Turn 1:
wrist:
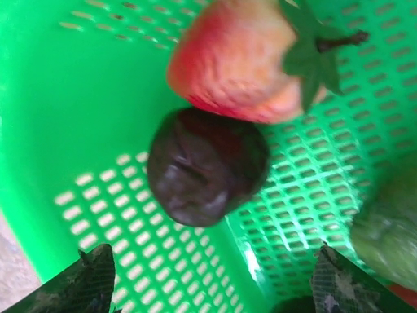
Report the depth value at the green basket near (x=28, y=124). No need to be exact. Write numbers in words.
Thirteen centimetres.
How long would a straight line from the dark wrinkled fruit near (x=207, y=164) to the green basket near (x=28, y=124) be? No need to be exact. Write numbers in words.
Seven centimetres.
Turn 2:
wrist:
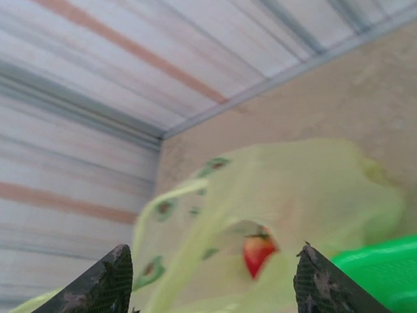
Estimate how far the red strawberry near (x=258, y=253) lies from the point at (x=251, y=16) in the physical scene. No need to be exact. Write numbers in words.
Thirty-nine centimetres.
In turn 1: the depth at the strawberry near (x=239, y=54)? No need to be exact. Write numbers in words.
Eleven centimetres.
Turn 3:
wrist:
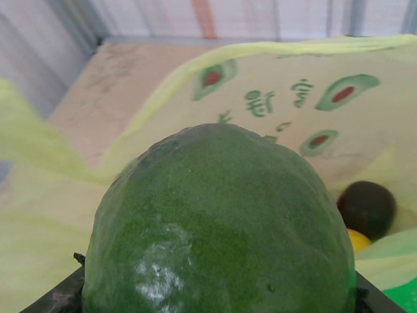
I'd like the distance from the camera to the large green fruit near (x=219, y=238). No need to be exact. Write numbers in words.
Six centimetres.
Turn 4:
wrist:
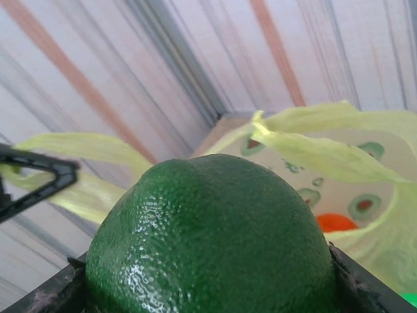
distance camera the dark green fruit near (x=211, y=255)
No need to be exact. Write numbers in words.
Seven centimetres.
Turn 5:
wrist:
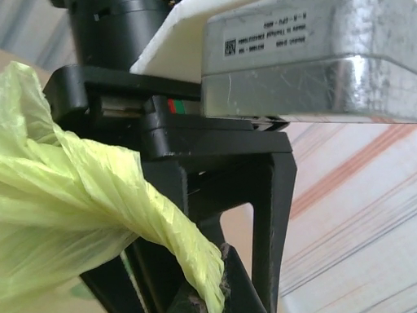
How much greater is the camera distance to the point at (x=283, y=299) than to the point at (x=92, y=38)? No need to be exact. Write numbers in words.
Fifty-one centimetres.
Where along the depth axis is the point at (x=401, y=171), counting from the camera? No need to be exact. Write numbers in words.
Fifty-six centimetres.
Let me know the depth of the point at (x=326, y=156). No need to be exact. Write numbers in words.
Sixty-eight centimetres.
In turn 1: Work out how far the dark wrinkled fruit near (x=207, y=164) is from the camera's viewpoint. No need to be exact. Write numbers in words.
Fourteen centimetres.
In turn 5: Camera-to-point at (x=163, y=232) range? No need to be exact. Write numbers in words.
Seven centimetres.
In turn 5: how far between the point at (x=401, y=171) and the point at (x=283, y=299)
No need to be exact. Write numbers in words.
Thirty-three centimetres.
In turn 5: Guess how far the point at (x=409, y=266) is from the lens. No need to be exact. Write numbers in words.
Fifty centimetres.
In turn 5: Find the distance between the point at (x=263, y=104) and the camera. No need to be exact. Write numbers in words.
Six centimetres.
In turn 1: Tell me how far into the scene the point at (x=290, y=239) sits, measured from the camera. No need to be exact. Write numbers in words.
Nineteen centimetres.
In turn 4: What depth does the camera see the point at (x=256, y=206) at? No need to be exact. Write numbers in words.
Eight centimetres.
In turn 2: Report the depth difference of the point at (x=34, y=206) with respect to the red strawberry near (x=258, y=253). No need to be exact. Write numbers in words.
Twenty-seven centimetres.
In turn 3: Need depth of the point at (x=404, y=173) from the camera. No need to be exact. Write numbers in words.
Thirty-eight centimetres.
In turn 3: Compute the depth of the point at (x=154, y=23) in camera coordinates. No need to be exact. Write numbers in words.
Sixty-seven centimetres.
